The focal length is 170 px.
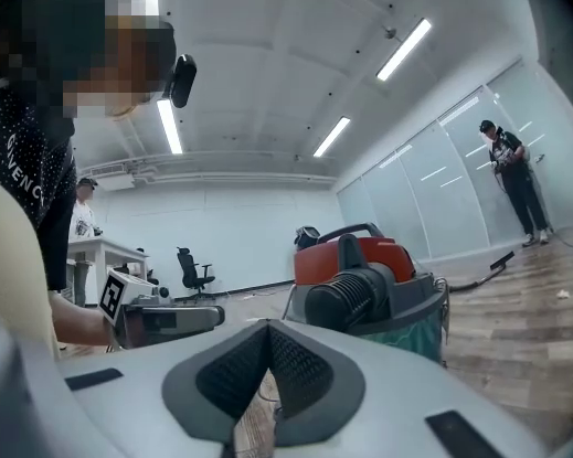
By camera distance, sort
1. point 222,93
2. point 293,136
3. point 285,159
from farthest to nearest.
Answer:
point 285,159
point 293,136
point 222,93

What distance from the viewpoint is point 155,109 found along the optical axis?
2397 mm

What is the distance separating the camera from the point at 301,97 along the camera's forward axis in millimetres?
3301

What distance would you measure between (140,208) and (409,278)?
16.777 feet

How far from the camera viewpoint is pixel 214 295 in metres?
3.527

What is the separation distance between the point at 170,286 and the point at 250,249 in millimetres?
2160

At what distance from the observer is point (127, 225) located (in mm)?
3152

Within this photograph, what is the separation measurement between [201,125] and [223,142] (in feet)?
2.720

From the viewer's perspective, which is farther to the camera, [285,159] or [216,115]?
[285,159]

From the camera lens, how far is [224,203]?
4.267 metres

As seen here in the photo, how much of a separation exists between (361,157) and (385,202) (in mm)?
1447

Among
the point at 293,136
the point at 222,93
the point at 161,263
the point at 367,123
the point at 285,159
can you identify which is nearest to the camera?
the point at 222,93

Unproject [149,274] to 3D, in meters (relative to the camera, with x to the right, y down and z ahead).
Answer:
(-3.164, 1.013, 3.028)

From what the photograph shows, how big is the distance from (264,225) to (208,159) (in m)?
2.423

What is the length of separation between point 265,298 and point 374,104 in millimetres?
5346

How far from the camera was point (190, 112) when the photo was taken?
115.97 inches

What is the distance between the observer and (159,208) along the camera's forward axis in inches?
141.67

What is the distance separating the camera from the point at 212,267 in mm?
3702

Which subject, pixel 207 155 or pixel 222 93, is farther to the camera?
pixel 207 155

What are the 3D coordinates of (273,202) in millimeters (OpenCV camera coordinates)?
(-373, -767, 4764)

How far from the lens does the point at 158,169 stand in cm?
356.5

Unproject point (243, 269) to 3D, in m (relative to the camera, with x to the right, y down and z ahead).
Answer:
(-1.064, 1.015, 3.956)

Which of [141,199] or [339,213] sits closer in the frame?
[141,199]
